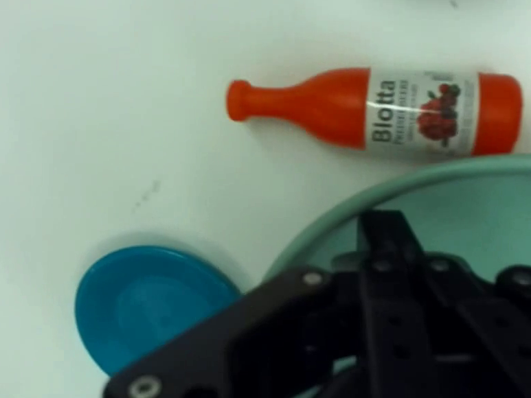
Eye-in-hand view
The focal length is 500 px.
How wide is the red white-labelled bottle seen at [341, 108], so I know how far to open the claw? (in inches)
The red white-labelled bottle seen at [341, 108]: about 1.3 in.

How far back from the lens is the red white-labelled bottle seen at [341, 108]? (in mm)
About 190 mm.

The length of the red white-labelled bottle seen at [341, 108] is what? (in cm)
I'd guess 10.7 cm.

